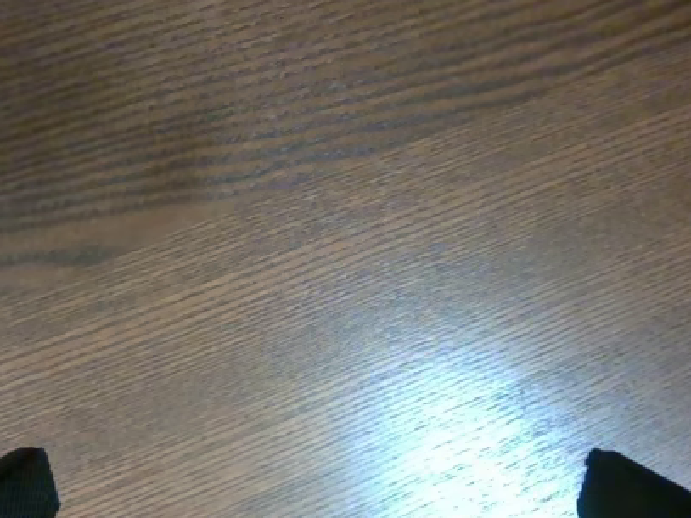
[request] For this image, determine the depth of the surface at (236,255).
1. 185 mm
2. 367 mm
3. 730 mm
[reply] 1. 185 mm
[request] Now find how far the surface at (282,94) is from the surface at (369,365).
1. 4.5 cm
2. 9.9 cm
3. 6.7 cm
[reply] 2. 9.9 cm
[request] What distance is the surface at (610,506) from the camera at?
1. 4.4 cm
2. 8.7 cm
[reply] 2. 8.7 cm
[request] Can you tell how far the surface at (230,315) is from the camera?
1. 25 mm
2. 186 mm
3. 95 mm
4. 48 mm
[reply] 2. 186 mm
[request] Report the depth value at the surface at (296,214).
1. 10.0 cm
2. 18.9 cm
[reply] 2. 18.9 cm
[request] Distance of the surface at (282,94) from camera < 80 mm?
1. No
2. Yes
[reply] 1. No
